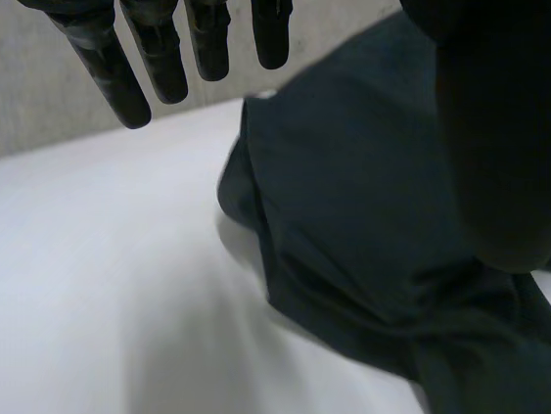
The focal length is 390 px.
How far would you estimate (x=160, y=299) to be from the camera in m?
0.292

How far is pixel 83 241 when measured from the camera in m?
0.381

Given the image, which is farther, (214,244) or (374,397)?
(214,244)

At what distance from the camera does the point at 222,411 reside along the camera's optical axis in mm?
207

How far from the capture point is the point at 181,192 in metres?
0.445

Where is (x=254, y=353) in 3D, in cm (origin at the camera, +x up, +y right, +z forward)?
(-9.1, -1.3, 23.7)

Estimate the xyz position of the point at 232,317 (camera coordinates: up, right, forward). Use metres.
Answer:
(-0.077, -0.030, 0.265)

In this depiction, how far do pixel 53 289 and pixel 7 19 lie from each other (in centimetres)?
48.2

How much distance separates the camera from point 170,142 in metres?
0.597

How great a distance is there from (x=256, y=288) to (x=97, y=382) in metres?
0.118

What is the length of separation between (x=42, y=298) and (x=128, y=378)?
13.0 centimetres

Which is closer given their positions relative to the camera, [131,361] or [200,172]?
[131,361]

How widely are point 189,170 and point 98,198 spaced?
113mm

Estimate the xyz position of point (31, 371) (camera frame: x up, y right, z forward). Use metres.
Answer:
(-0.107, -0.158, 0.249)

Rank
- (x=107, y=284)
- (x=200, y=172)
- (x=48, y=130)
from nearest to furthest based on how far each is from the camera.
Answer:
1. (x=107, y=284)
2. (x=200, y=172)
3. (x=48, y=130)

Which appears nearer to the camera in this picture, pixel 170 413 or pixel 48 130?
pixel 170 413

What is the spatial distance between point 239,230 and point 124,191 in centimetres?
19.1

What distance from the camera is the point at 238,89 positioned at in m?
0.754

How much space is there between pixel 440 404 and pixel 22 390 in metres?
0.244

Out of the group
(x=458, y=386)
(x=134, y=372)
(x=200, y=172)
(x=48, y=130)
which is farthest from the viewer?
(x=48, y=130)

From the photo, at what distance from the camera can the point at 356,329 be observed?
228 mm

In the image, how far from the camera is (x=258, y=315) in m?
0.263

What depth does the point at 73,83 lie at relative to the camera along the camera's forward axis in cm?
64.5
